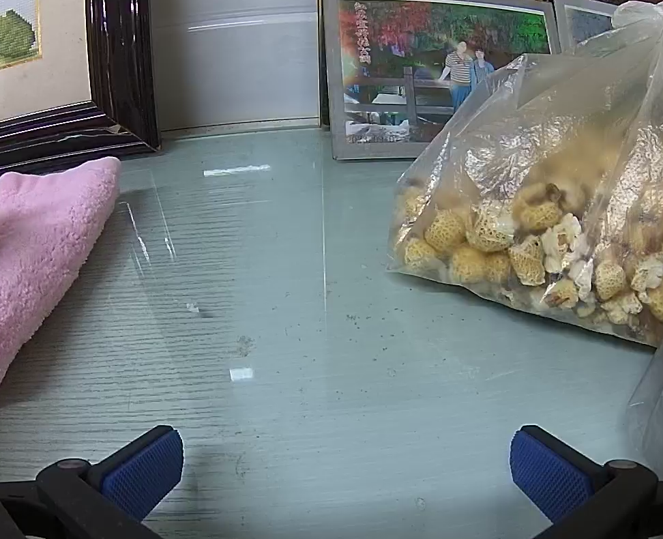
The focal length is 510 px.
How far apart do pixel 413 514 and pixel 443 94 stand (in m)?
0.291

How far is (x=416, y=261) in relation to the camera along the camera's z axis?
0.208 meters

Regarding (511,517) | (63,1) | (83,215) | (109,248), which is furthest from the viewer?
(63,1)

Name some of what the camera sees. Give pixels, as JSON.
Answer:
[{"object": "glass table", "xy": [298, 295]}]

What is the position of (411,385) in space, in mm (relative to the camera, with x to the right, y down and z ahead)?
(29, 41, 178)

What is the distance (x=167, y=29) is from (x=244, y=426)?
35.9 cm

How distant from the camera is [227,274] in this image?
0.778 feet

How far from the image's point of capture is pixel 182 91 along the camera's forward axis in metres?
0.415

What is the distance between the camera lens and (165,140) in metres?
0.394

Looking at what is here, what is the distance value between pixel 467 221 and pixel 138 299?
0.148m

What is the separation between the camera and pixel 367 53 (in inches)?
13.35

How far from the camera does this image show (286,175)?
0.326 metres

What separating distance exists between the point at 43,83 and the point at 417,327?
340 millimetres

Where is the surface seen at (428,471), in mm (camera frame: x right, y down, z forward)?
(30, 62, 147)

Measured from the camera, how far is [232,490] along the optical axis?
14.3cm

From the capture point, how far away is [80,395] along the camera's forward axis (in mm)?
175

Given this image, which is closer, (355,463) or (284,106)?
(355,463)
